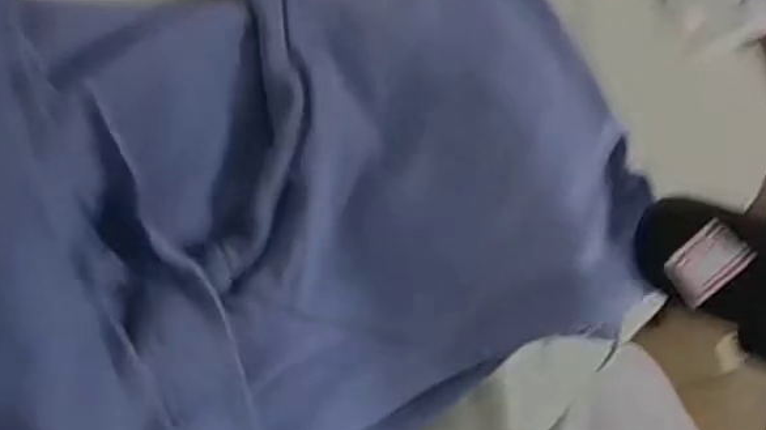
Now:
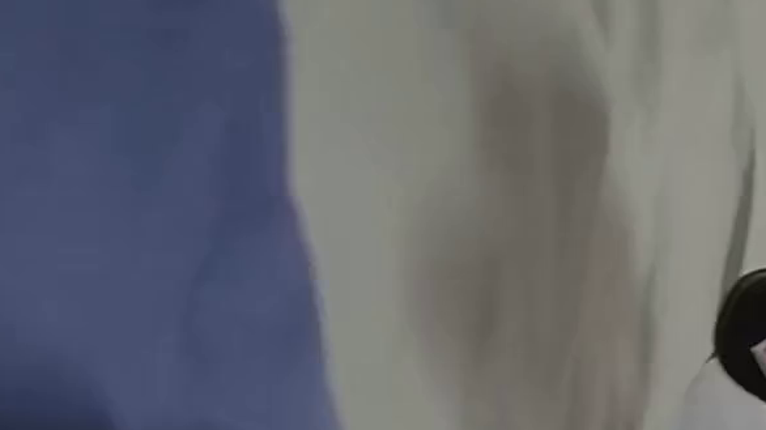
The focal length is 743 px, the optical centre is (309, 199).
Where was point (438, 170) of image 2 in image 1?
hidden
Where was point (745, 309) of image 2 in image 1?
moved
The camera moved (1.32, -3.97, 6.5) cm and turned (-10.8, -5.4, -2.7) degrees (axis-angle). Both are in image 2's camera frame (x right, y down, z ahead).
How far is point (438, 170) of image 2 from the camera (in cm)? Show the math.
Match in image 1: hidden, so can't triangulate
Estimated depth ≈ 17.4 cm
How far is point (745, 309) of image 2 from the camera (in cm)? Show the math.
Match in image 1: it moved, so can't triangulate
Estimated depth ≈ 17.6 cm
